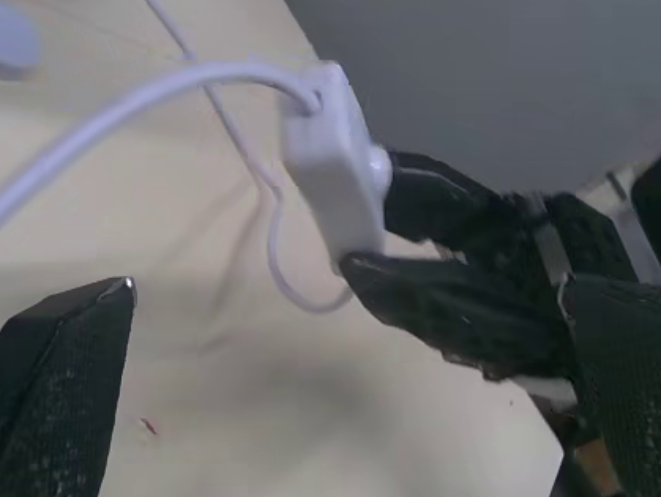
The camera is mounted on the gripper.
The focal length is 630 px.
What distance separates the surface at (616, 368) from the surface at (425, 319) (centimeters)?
roughly 7.3 cm
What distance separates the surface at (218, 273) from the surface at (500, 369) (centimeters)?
roughly 15.8 cm
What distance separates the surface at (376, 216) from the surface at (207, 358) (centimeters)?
roughly 14.5 cm
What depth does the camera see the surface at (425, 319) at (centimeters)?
roughly 15.9 cm
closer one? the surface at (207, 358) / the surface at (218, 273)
the surface at (207, 358)
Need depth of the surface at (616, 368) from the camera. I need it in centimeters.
roughly 8.8 cm
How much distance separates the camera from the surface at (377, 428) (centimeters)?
roughly 35.0 cm
